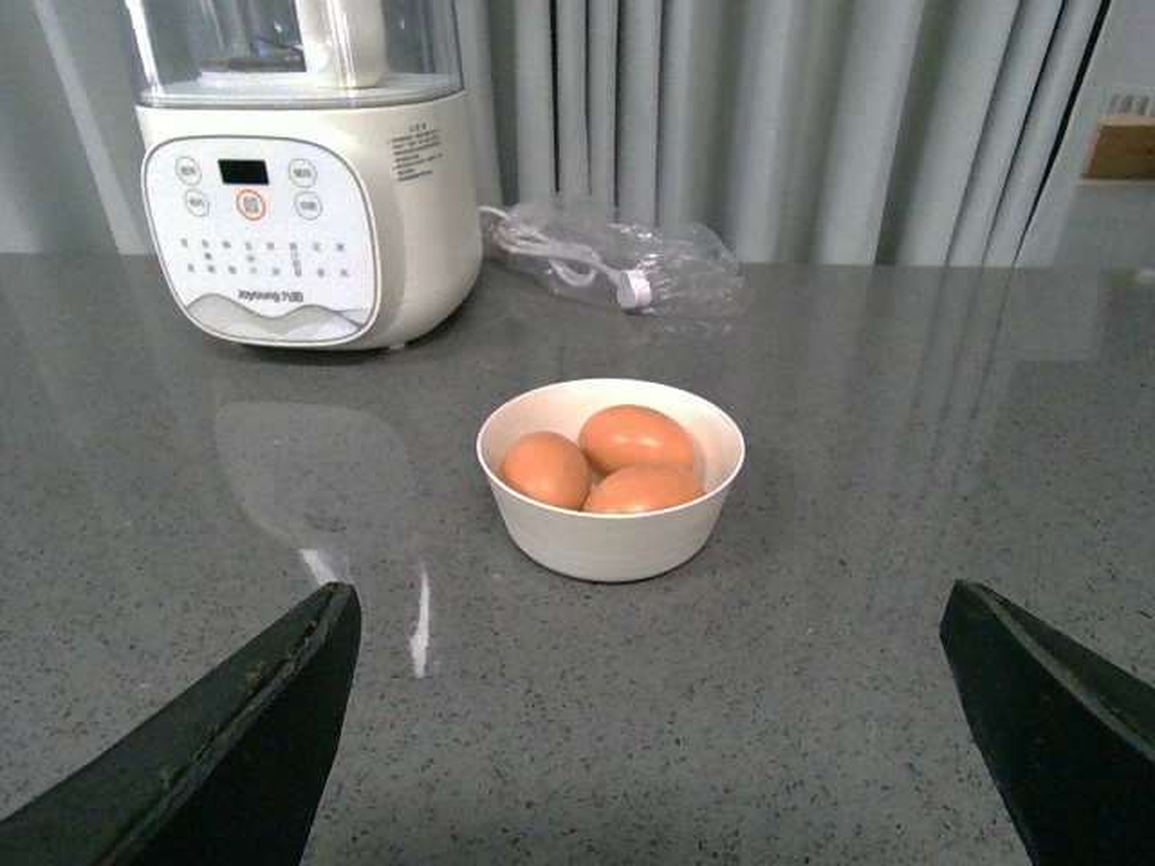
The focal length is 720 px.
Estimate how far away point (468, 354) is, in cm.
52.2
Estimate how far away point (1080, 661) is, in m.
0.080
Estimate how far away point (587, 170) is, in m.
0.683
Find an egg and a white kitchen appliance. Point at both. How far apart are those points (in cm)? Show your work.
Egg: at (544, 468), depth ≈ 31.3 cm
White kitchen appliance: at (307, 175), depth ≈ 42.4 cm
Gap across the image ≈ 22.4 cm
Depth gap = 42.4 − 31.3 = 11.1 cm
Distance = √(gap across the image² + depth gap²) = √(22.4² + 11.1²) = 25.0 cm
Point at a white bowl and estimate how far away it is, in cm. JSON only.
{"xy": [607, 549], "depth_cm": 28.6}
